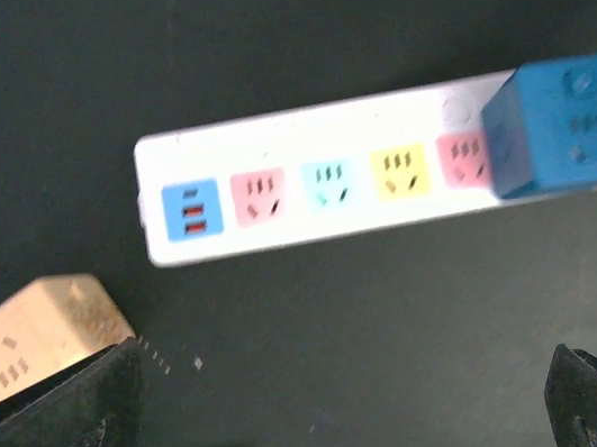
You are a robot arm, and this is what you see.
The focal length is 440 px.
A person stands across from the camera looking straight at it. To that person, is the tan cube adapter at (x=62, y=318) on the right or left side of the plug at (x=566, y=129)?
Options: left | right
right

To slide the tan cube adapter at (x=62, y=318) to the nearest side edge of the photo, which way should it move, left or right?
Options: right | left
left

